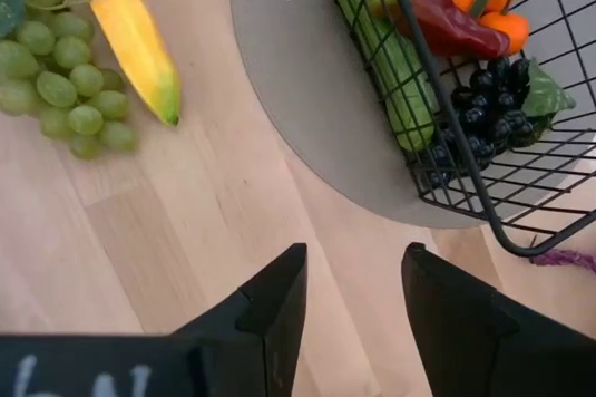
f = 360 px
Going 30 centimetres along the direction the fingers point: short of the grey disc at <303, 119> still? Write 1 for yes and 0 for no.
0
In which direction and by how much should the end effector translate sideways to align with the grey disc at <303, 119>? [cm] Use signs: + is left.
2.7
What up/down adjustment of the end effector, in its own frame, centers it on the grey disc at <303, 119>? [cm] Positive means down.
-1.3
